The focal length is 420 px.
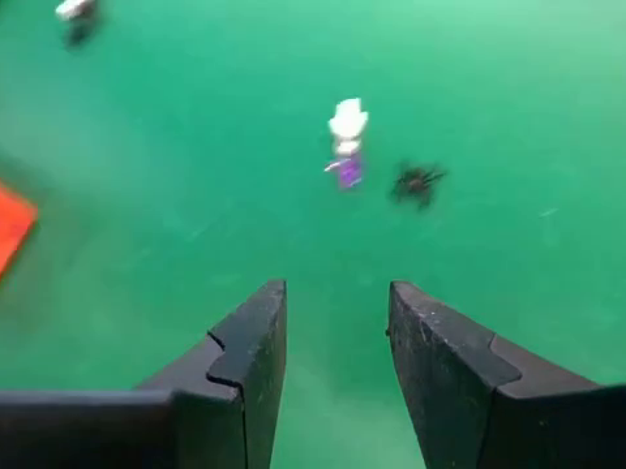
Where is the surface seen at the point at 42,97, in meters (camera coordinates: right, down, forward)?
(-0.242, -0.123, 0.371)

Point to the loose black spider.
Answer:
(416, 183)

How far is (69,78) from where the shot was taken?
1.206ft

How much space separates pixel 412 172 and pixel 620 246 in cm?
11.3

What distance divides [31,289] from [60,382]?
0.254 ft

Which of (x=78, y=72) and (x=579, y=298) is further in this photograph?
(x=78, y=72)

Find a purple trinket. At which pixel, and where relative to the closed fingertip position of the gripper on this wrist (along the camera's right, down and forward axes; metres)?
(346,170), offset (0.012, -0.058, 0.159)

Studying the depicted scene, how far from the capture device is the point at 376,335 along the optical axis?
0.783 feet

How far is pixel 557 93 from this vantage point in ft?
0.80

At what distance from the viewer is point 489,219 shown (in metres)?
0.24

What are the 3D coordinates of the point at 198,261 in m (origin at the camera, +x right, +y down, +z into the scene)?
(-0.076, 0.018, 0.283)

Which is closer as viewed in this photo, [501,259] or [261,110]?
[501,259]

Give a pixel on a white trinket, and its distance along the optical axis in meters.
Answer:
(347, 120), 0.271 meters

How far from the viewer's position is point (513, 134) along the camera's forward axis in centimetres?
24.5

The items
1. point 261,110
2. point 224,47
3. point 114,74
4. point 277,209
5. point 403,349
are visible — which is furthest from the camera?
point 114,74

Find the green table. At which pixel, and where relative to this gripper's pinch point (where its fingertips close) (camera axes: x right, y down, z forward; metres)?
(570, 106), offset (0.137, -0.091, 0.131)

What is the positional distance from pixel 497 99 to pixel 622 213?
0.302 ft

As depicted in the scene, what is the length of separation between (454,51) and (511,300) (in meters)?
0.16

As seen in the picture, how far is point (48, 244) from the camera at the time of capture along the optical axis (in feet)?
1.06

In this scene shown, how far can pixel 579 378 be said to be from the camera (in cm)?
6.3

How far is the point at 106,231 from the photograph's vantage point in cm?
31.2
